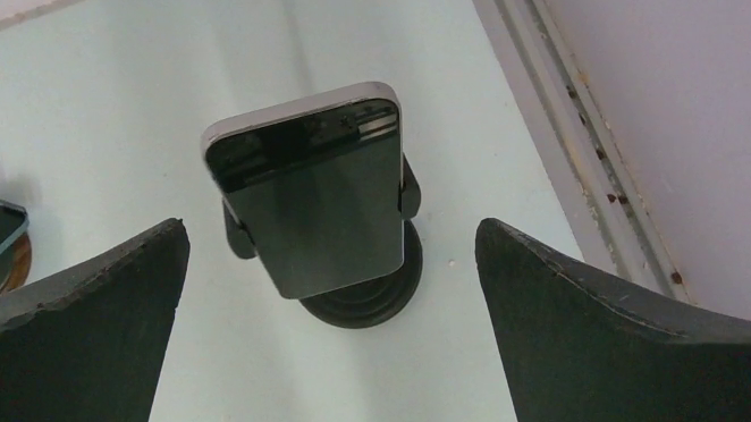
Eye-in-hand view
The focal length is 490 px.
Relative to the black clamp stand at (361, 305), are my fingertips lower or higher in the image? Higher.
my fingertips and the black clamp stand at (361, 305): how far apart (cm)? 26 cm.
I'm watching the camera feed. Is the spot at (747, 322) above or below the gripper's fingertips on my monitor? Below.
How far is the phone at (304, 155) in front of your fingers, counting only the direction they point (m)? 0.04 m.
